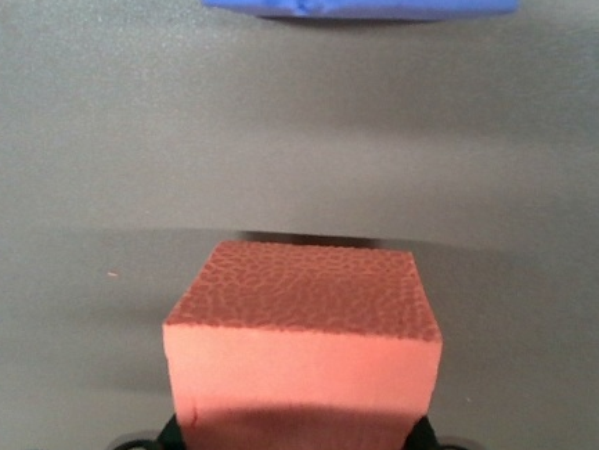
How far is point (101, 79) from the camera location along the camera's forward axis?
16.9 centimetres

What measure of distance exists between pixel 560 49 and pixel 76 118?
15.1cm

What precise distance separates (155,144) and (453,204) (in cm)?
9.8

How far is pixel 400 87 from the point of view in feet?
0.531

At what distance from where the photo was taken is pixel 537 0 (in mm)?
150

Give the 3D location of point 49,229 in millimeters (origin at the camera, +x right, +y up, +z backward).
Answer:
(-85, -1, -188)

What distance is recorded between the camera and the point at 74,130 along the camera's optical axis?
17.5 cm

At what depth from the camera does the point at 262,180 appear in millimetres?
176

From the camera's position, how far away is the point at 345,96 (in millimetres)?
164

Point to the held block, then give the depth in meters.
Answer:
[300, 364], 0.118 meters

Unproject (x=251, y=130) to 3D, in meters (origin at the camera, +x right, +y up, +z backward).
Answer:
(-0.015, 0.030, -0.170)

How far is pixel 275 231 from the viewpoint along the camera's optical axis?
0.182 meters

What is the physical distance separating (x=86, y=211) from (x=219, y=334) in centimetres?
9.1

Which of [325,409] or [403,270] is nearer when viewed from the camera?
[325,409]

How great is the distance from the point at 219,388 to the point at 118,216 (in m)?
0.086

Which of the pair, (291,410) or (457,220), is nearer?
(291,410)

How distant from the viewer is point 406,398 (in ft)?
0.394

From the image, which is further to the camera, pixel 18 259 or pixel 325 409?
pixel 18 259
